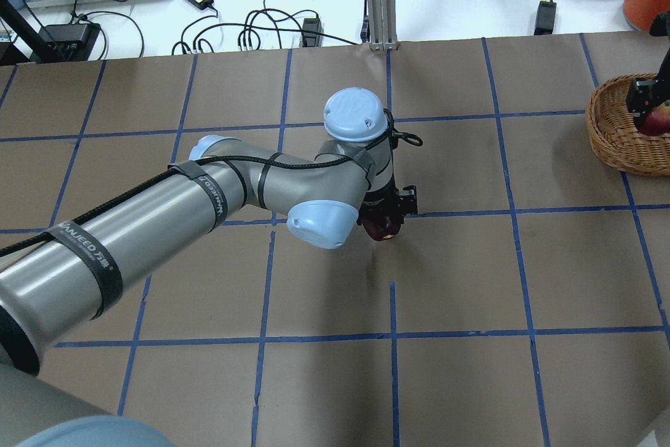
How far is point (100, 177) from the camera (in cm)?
96.1
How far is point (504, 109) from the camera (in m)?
0.979
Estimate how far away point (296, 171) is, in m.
0.516
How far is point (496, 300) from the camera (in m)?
0.800
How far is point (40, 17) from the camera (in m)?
1.282
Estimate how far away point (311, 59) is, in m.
1.079
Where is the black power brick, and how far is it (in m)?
(72, 41), 1.227 m
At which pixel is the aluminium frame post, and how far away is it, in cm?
(383, 36), 103.0 cm
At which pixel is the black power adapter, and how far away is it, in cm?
(544, 23), 115.1 cm
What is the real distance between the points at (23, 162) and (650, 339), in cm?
135.9
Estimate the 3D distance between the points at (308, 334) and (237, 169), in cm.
39.6
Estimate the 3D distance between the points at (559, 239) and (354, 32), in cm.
79.2
